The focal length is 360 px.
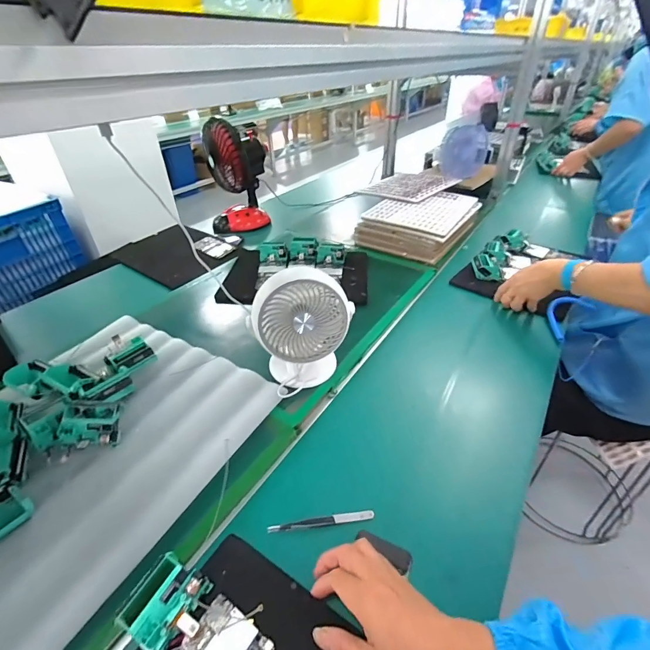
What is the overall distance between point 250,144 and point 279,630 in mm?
1167

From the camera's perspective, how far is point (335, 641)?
1.068 ft

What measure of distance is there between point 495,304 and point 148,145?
5.152 ft

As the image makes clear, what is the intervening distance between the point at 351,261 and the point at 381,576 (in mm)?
715

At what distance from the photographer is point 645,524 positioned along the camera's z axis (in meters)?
1.268

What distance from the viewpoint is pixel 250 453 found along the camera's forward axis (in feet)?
1.695

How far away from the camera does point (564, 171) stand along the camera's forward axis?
1668 millimetres

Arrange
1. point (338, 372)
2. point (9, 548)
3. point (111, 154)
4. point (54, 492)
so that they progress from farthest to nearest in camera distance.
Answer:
point (111, 154)
point (338, 372)
point (54, 492)
point (9, 548)

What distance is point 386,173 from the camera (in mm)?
1567

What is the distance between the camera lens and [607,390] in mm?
784

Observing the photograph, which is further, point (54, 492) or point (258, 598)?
point (54, 492)

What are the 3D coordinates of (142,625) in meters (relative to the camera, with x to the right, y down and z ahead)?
(-0.166, 0.273, 0.330)

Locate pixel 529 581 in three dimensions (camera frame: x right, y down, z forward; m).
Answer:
(0.616, 0.774, 1.095)

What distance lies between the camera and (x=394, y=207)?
41.37 inches

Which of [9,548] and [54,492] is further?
[54,492]

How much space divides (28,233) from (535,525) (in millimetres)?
1986

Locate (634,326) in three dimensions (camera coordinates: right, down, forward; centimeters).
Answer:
(61.6, 0.3, 72.4)

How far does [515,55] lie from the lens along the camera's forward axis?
1.133m

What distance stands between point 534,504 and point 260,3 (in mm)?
1411

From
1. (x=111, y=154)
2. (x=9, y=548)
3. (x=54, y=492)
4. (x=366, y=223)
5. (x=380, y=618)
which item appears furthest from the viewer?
(x=111, y=154)

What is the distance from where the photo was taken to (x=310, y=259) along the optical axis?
94.0 cm

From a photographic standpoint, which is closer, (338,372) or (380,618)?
(380,618)

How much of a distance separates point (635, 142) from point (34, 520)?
6.755 ft
